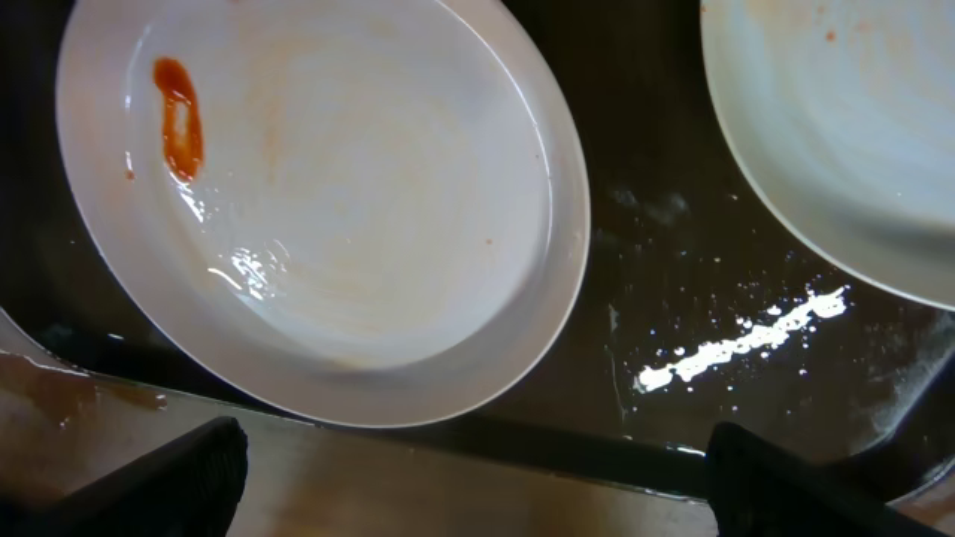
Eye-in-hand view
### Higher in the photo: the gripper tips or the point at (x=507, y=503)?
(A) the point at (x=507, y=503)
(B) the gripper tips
B

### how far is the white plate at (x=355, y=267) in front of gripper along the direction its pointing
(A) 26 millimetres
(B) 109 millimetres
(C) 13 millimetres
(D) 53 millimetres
B

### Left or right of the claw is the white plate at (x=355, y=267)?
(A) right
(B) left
B

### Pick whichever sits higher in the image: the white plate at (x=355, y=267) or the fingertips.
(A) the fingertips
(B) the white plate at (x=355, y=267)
B

